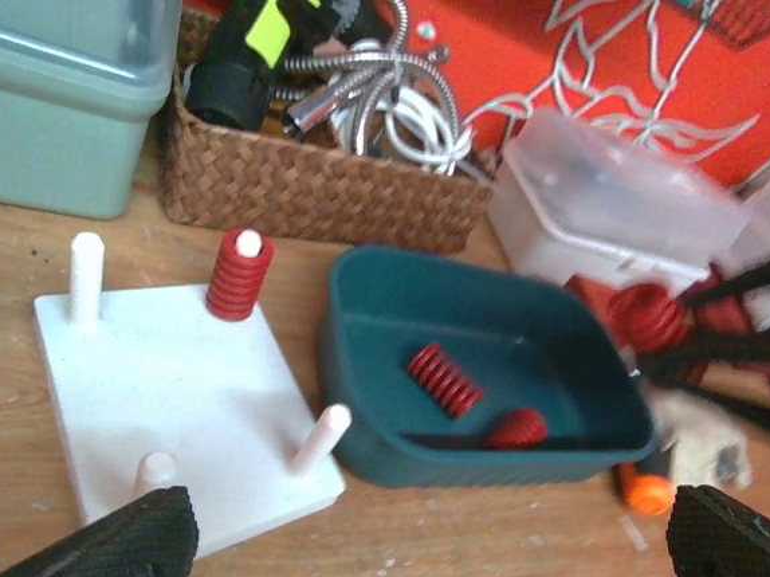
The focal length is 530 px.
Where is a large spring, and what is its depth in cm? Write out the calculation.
Pixel: (432, 368)
Edge pixels: (418, 352), (469, 408)
Size in the image = √((469 − 418)² + (408 − 352)²) = 76 px
Actual size ≈ 5.4 cm
Depth = focal length × actual size / size in the image = 530 × 5.4 / 76 = 37.7 cm
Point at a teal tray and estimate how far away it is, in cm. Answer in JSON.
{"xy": [523, 338], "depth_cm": 47.2}
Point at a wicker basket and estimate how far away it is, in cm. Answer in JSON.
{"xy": [226, 177], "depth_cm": 35.7}
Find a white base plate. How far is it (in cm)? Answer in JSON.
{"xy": [193, 385], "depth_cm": 28.8}
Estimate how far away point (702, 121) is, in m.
0.687
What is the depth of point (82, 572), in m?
0.063
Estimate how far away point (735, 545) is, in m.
0.070
